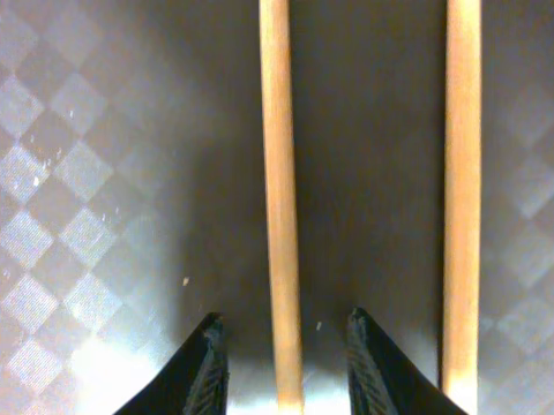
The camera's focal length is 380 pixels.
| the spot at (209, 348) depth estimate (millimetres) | 76 |
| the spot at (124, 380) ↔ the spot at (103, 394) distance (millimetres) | 7 |
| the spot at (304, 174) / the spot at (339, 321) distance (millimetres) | 39 |
